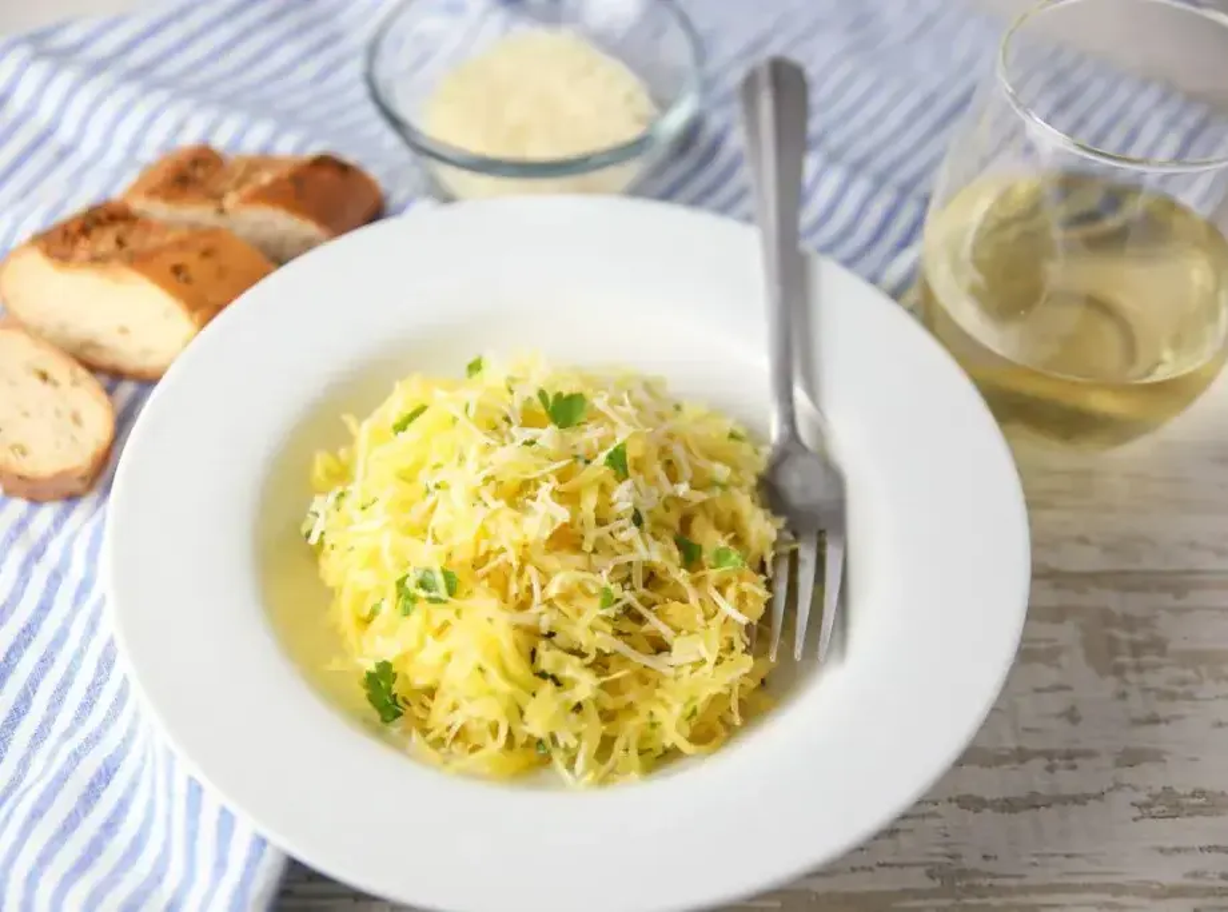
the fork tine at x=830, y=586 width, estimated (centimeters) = 0.4
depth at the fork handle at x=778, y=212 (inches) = 22.4
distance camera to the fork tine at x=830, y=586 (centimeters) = 50.3
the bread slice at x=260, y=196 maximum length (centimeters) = 8.2
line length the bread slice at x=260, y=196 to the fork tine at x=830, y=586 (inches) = 9.5
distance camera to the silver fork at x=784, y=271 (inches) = 22.0
